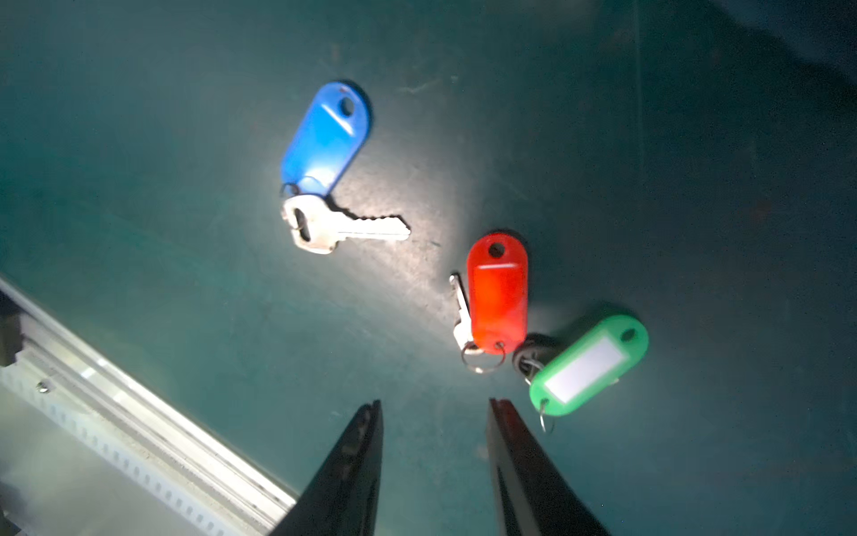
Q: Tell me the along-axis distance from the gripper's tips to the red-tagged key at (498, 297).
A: 35 mm.
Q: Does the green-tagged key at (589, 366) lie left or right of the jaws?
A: Right.
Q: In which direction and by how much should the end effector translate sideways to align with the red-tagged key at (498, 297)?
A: Right by 22 mm.
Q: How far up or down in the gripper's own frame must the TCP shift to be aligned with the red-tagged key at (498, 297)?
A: Up by 24 mm.
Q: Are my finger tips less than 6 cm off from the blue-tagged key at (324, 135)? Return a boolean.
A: False
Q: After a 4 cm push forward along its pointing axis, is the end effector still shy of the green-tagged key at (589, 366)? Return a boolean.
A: False
